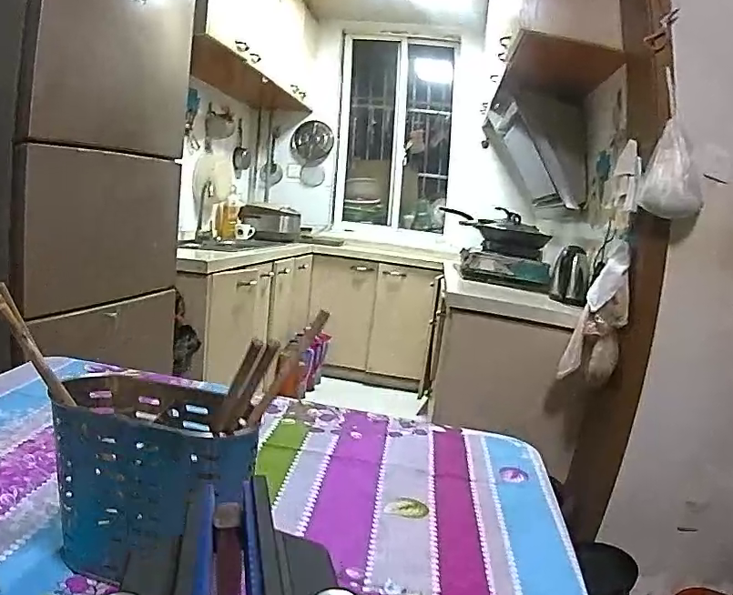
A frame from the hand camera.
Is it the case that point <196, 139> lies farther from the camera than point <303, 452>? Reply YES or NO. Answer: YES
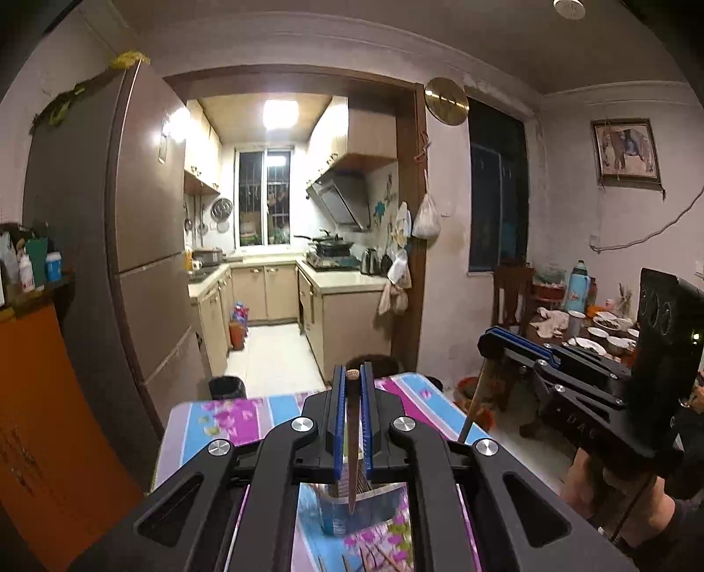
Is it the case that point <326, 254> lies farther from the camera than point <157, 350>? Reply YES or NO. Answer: YES
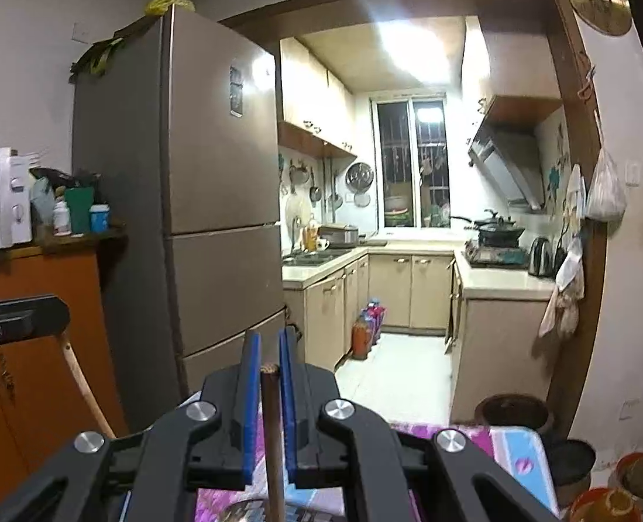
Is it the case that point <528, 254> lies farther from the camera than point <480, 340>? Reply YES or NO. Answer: YES
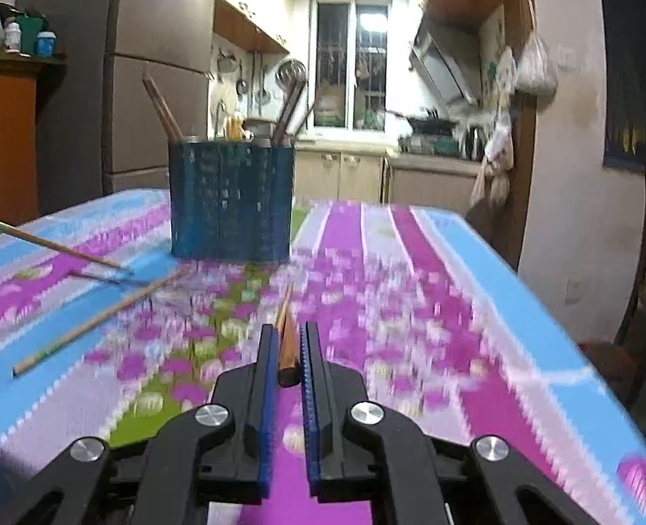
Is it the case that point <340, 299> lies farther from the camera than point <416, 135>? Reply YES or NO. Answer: NO
